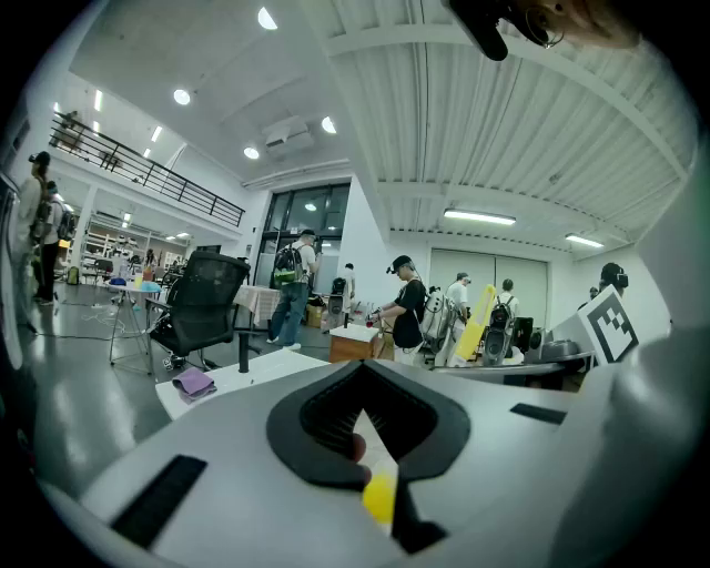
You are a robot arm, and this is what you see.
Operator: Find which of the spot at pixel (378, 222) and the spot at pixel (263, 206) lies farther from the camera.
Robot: spot at pixel (263, 206)
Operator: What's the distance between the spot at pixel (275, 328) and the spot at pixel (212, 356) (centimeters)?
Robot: 99
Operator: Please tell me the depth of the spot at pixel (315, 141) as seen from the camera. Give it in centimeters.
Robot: 395
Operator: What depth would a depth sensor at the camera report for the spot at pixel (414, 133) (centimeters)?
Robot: 137
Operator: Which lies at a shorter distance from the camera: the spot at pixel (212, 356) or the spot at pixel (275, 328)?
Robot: spot at pixel (212, 356)
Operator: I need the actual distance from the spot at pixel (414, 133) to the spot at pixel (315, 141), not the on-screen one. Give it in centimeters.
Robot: 402
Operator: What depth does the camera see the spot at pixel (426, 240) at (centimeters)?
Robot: 397
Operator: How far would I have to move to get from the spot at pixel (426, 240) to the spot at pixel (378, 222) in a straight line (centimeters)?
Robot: 151
